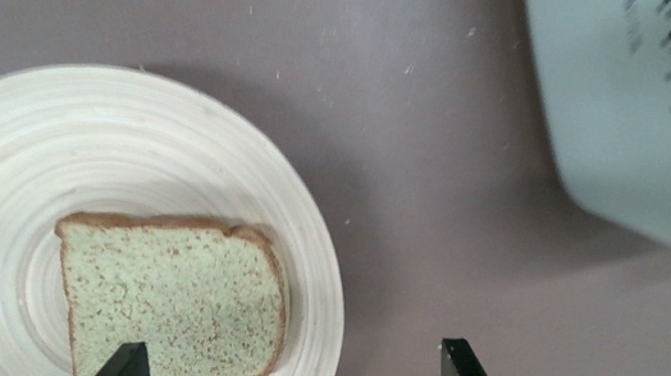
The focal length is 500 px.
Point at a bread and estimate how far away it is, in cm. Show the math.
Position in the image: (192, 288)
Edge pixels: (67, 301), (287, 303)
Apparent size = √((287 − 67)² + (303 − 301)²) = 220 px
Real size ≈ 14.1 cm
Distance from the camera = focal length × real size / apparent size = 500 × 14.1 / 220 = 32.0 cm
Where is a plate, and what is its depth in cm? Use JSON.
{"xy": [39, 145], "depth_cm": 29.7}
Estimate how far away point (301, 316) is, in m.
0.30
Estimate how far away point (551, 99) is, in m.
0.29
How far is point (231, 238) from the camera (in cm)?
29.6
